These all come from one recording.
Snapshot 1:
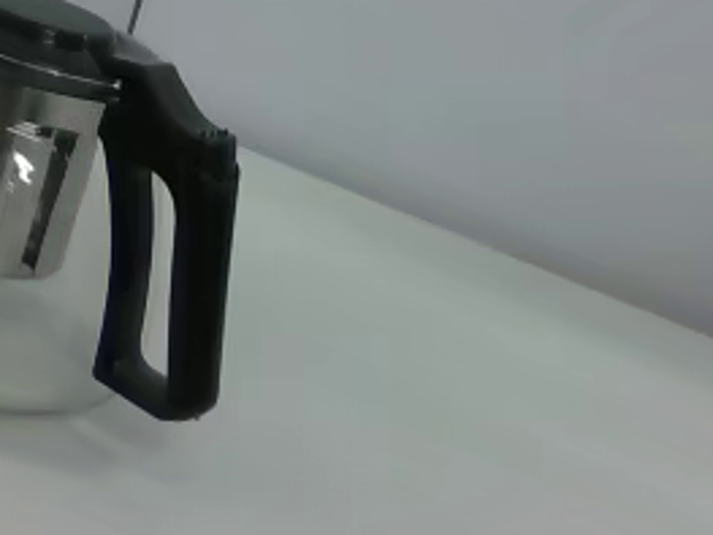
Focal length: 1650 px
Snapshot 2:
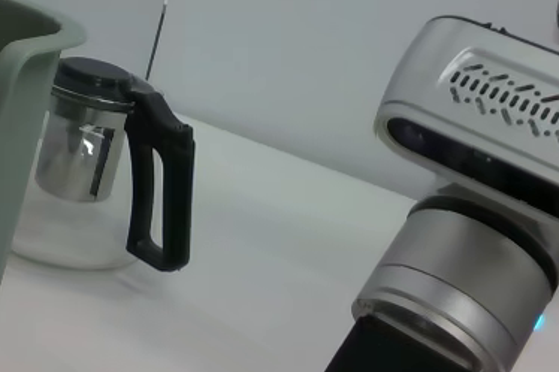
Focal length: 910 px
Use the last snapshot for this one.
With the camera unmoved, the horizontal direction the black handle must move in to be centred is right.
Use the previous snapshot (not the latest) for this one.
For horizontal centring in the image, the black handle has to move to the right.
